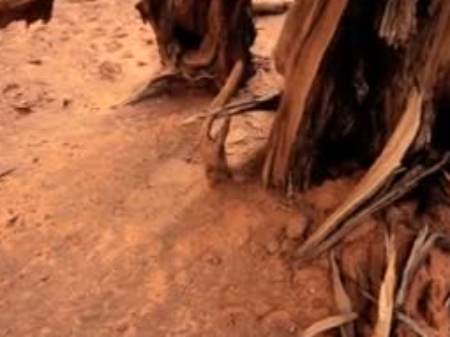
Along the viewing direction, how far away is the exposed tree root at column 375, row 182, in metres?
Roughly 0.966 metres from the viewpoint.

